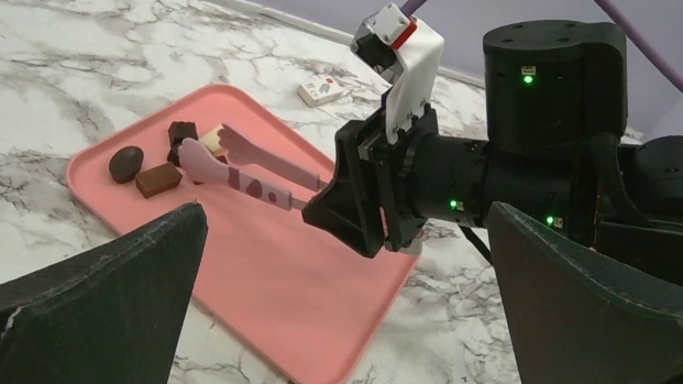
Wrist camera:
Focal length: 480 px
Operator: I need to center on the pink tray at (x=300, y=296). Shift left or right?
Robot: left
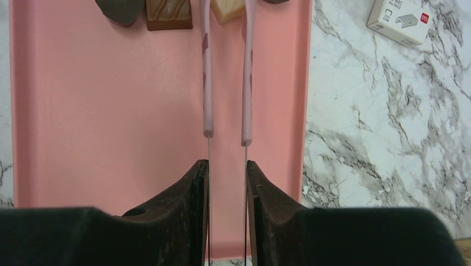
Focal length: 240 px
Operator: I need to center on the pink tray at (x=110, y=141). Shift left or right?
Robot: left
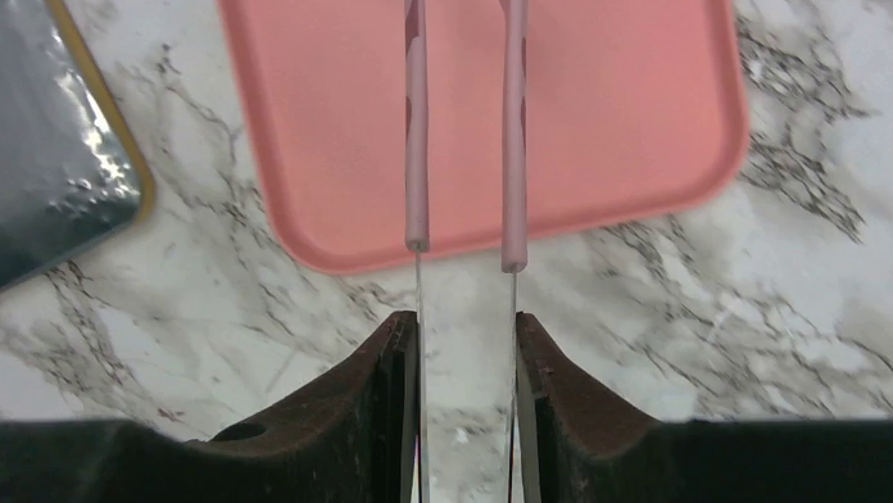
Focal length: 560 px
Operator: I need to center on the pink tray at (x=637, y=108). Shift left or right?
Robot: right
